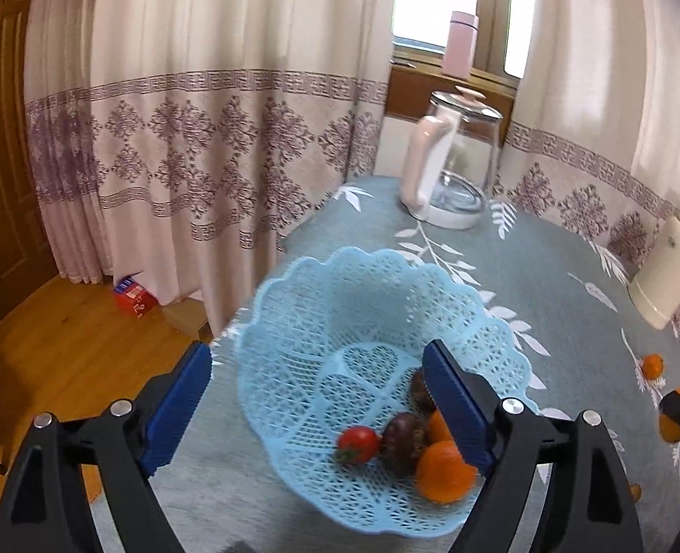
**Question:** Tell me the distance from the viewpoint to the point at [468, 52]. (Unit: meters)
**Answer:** 0.473 meters.

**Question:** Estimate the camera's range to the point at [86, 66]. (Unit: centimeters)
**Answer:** 61.9 centimeters or so.

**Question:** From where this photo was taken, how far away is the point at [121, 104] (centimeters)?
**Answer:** I'd say 69.4 centimeters.

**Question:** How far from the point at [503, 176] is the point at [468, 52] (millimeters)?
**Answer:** Straight line: 276 millimeters.

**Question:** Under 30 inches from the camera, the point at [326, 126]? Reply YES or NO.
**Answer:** YES

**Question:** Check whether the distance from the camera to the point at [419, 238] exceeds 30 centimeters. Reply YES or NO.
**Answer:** YES

